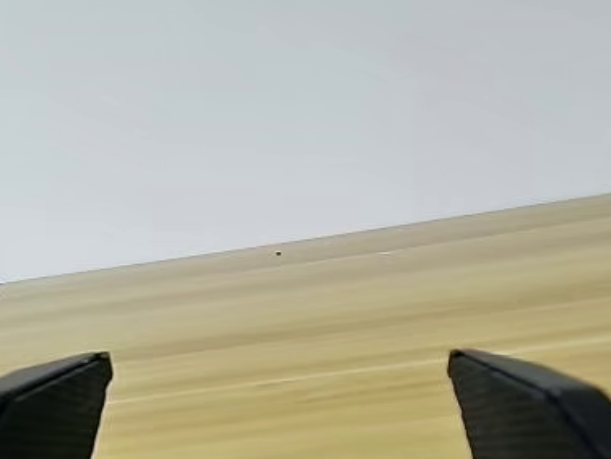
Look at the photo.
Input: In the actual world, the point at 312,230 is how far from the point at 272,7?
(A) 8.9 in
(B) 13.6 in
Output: (A)
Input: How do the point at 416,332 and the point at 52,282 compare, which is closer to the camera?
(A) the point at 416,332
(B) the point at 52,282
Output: (A)
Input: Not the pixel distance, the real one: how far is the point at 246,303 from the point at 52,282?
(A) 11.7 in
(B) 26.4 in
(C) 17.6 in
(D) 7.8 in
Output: (A)
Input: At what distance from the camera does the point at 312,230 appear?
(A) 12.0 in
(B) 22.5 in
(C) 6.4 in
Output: (B)
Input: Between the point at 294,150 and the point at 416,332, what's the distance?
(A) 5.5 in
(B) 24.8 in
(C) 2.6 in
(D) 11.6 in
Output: (D)
